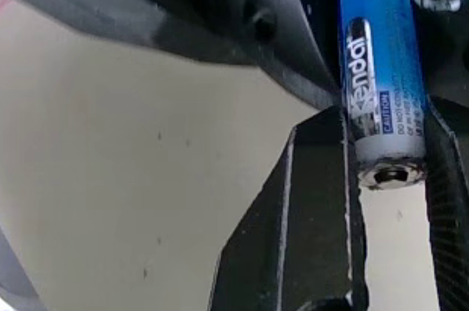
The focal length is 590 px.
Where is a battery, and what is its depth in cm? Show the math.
Position in the image: (378, 67)
Edges: (341, 61), (417, 48)
Span in pixels = √((417 - 341)² + (61 - 48)²) = 77 px
Physical span ≈ 1.3 cm
Distance = focal length × physical span / span in pixels = 590 × 1.3 / 77 = 10.0 cm
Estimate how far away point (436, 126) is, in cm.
9.0
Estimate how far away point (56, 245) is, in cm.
15.7
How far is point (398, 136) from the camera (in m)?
0.091
